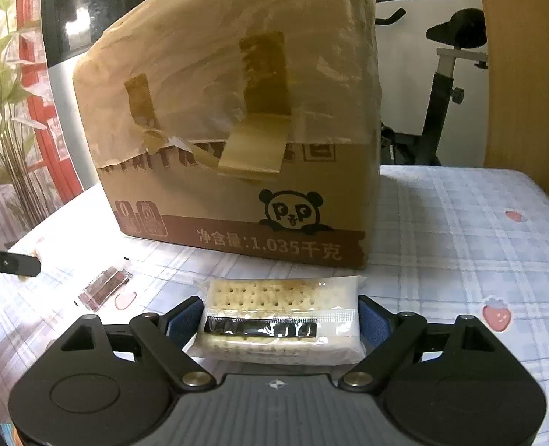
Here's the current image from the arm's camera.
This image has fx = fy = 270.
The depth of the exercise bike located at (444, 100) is 27 in.
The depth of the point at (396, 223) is 10 in.
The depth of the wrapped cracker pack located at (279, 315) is 5 in.
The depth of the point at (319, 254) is 8 in.
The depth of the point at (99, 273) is 10 in.
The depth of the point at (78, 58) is 31 in.
